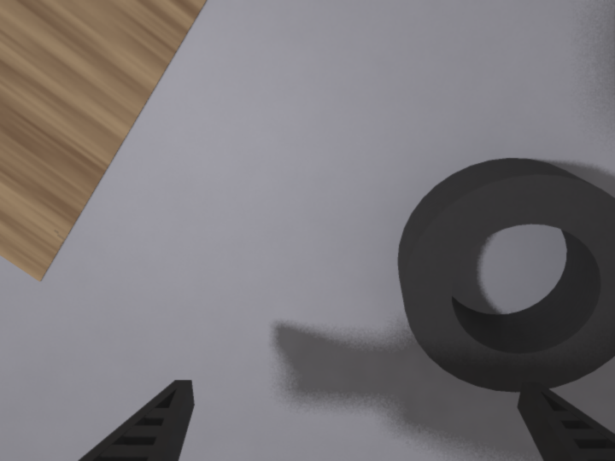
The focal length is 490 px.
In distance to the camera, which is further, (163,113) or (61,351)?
(61,351)

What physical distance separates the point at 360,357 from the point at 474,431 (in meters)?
0.04

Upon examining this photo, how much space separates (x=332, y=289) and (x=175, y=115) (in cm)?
6.2

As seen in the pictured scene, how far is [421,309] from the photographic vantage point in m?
0.11

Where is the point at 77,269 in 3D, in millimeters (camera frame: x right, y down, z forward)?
(-67, 11, 142)

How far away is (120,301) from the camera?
0.471 feet

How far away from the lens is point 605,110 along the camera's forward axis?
11.3cm

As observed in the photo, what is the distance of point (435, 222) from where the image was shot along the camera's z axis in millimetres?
107

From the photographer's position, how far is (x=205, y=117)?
0.12 metres

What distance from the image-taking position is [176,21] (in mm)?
116

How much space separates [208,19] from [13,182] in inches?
2.78

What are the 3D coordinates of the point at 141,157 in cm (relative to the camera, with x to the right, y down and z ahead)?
(-4.4, -1.9, 12.9)

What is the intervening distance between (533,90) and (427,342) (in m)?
0.06

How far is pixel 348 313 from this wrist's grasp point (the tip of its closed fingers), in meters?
0.03

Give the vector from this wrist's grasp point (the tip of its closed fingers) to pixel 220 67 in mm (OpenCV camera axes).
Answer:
(-32, -76, 10)

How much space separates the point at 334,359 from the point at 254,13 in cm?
9.5

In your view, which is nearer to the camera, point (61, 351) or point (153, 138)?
point (153, 138)

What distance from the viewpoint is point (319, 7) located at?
113 mm

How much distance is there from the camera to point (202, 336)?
14.5 centimetres

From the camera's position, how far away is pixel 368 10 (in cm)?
11.2

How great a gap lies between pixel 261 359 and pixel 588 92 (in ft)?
0.36

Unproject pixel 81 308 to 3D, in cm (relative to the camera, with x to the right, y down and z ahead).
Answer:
(-6.7, 2.3, 14.6)
